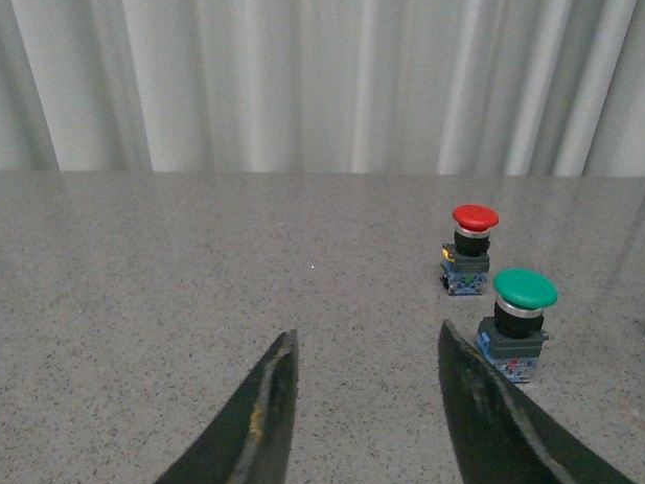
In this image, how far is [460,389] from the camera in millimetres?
82

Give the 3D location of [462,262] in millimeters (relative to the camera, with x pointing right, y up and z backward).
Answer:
(121, -18, -360)

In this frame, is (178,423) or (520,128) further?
(520,128)

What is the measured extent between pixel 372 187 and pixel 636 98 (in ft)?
1.363

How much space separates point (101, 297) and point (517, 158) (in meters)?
0.608

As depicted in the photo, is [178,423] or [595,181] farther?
[595,181]

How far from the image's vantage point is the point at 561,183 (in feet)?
2.090

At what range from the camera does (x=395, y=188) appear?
2.003 feet

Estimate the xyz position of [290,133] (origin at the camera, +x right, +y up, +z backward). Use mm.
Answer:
(-50, 168, -651)

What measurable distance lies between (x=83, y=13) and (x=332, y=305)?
0.558 meters

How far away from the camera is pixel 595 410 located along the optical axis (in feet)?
0.869

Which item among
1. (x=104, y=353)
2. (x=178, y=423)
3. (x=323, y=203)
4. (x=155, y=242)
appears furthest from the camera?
(x=323, y=203)

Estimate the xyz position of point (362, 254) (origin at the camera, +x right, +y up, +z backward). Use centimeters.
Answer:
(4.2, -1.3, -43.7)

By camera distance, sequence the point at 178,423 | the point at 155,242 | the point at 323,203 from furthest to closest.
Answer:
the point at 323,203 > the point at 155,242 > the point at 178,423

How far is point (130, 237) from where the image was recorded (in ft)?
1.531

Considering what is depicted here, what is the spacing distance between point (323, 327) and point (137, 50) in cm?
48.8

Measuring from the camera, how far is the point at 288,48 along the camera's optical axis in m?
0.598

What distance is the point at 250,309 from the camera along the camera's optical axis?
1.158 ft

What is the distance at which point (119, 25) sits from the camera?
1.910 ft

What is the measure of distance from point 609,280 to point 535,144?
328 millimetres

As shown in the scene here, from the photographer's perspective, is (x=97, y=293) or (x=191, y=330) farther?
(x=97, y=293)

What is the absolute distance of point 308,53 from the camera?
23.89 inches

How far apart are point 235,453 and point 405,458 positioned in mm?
205
